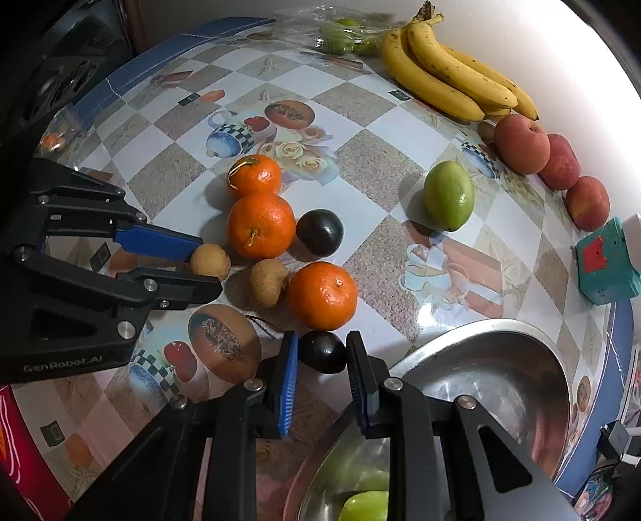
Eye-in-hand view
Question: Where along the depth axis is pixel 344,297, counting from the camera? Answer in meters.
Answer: 0.121 m

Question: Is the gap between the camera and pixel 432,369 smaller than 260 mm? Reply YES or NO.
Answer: YES

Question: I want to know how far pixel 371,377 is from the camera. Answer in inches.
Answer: 3.3 in

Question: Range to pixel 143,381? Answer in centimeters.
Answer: 12.3 cm

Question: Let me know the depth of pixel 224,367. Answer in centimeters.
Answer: 13.3 cm

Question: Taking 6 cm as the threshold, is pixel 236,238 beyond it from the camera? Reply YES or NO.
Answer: YES

